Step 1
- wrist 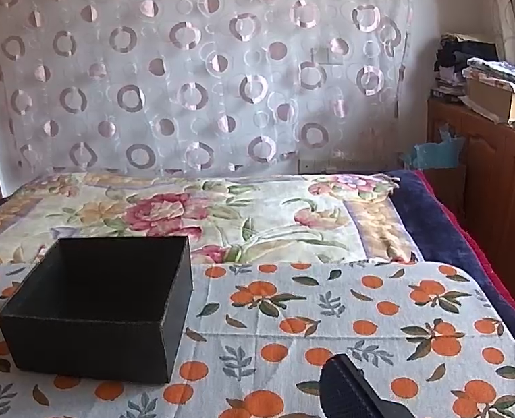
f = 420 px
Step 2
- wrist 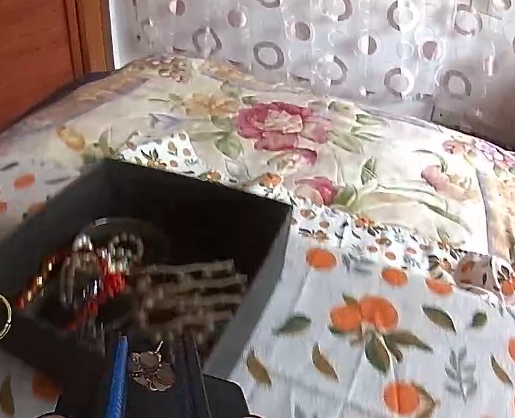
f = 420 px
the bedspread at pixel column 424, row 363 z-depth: 0.7 ft.
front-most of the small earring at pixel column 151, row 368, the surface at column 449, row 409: The small earring at pixel column 151, row 368.
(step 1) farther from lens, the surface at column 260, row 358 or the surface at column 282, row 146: The surface at column 282, row 146.
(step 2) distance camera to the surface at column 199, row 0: 6.4 ft.
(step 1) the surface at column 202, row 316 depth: 1.1 ft.
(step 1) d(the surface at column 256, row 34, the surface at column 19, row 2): 4.3 ft.
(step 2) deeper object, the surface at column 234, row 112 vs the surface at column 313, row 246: The surface at column 234, row 112.
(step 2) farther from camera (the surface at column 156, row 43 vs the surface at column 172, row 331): The surface at column 156, row 43.
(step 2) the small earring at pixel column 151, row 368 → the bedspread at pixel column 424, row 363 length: 0.5 ft.
